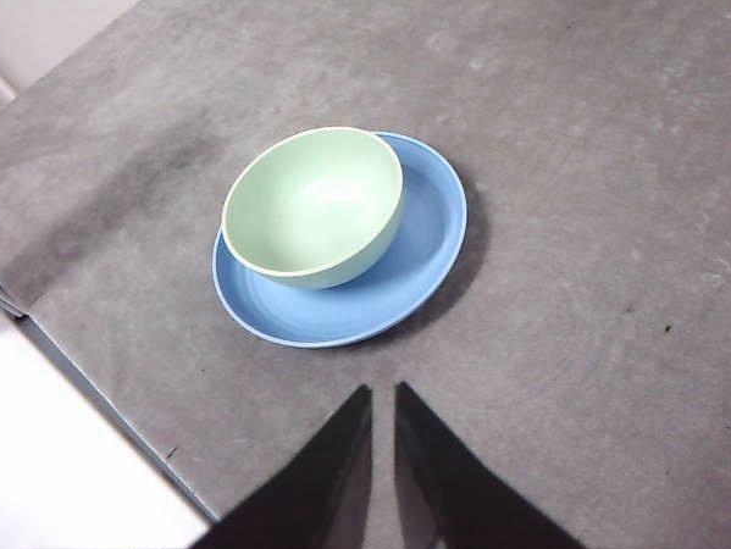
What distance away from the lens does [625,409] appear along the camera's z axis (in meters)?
0.31

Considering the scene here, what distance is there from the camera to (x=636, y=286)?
1.143ft

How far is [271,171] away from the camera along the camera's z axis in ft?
1.42

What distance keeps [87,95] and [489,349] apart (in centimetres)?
56.9

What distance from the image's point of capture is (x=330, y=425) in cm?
10.2

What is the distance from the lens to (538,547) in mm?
66

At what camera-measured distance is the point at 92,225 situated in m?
0.53

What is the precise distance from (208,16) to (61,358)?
17.88 inches

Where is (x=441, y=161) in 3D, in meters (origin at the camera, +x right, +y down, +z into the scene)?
(0.057, -0.086, 0.414)

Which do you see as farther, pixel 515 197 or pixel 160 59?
pixel 160 59

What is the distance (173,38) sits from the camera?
0.68m

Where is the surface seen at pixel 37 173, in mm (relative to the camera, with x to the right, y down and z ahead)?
(-347, -107, 595)

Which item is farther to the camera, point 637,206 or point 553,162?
point 553,162

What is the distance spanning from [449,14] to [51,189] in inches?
17.43

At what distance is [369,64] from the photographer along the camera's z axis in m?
0.55

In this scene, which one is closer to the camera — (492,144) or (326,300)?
(326,300)

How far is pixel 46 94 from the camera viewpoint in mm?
683

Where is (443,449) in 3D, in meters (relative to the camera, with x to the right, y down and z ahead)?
(0.013, 0.029, 0.091)

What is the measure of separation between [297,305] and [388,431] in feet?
0.39

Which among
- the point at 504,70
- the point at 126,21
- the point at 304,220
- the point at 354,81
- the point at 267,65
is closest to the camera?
the point at 304,220

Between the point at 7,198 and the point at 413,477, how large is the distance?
0.63 m

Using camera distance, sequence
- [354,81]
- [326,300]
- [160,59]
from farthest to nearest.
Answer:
[160,59]
[354,81]
[326,300]
